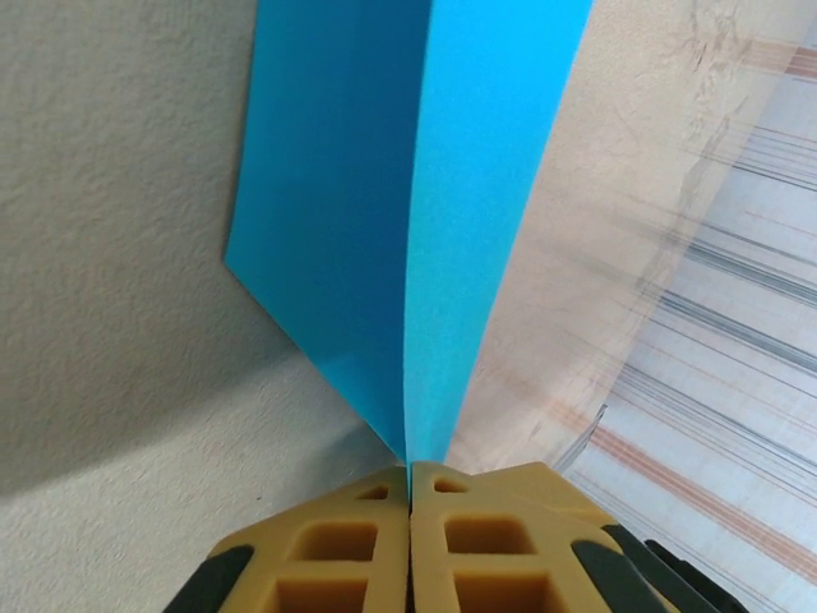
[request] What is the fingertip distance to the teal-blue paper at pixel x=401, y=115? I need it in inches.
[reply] 2.6 inches
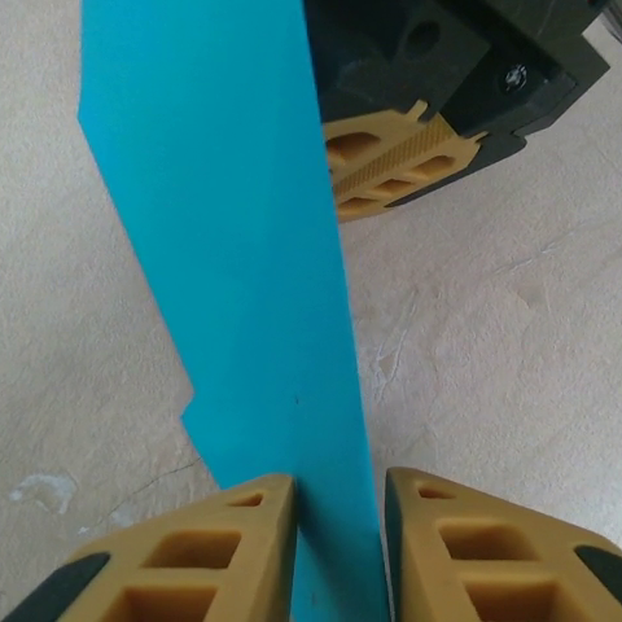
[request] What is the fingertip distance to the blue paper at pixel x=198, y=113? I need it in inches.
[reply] 3.0 inches
